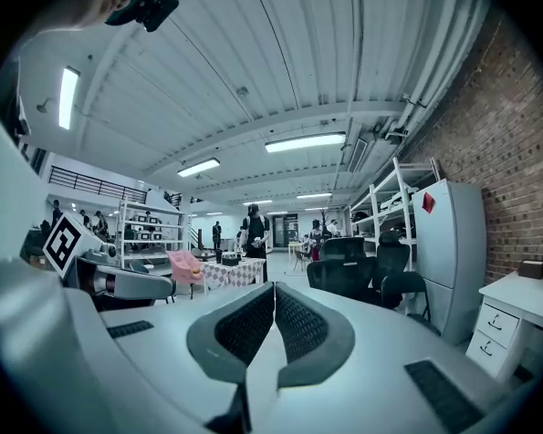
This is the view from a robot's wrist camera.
Query: So how far is the surface at (323, 160) from the surface at (238, 89)?
Result: 239 cm
Query: whats closer to the camera the surface at (323, 160) or the surface at (375, 120)
Result: the surface at (375, 120)
Query: Determine whether the surface at (238, 89) is located at a distance greater than 90 cm from the camera. Return a boolean.
Result: true
Query: Is the surface at (224, 140) nearer the camera than the surface at (349, 192) is? Return a boolean.
Result: true
Query: Please tell me the depth of the surface at (188, 212) as seen from the camera.
Result: 408 cm
